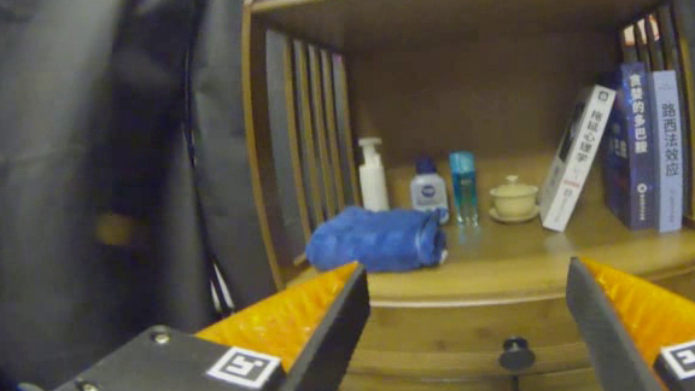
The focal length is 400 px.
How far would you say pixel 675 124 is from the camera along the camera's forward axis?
0.364 metres

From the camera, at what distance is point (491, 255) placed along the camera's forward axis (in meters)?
0.497

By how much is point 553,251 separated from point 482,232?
5.70 inches

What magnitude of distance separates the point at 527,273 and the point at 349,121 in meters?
0.455

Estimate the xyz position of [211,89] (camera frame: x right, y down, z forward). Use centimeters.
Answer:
(-30.4, -23.6, 79.3)

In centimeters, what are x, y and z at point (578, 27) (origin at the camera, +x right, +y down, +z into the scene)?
(38.4, -32.3, 52.8)

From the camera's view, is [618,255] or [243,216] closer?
[618,255]

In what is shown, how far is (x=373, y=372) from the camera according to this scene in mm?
452

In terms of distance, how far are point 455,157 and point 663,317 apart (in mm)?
552

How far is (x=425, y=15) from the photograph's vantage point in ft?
1.510

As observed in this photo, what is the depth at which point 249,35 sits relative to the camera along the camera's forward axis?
0.407 meters

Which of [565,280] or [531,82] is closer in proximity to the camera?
[565,280]

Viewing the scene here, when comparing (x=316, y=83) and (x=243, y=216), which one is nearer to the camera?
(x=316, y=83)

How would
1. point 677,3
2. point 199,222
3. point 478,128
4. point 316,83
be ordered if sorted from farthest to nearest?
1. point 199,222
2. point 478,128
3. point 316,83
4. point 677,3

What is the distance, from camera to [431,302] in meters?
0.409

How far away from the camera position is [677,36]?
335mm

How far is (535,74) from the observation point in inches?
24.31

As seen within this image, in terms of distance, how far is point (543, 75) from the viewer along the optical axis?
61.3cm

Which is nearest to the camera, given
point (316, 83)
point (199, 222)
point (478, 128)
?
point (316, 83)

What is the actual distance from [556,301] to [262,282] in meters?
0.663

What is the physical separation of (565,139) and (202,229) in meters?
0.758

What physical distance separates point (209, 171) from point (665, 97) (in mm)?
837

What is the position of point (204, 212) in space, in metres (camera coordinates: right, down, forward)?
(-0.322, 0.058, 0.848)
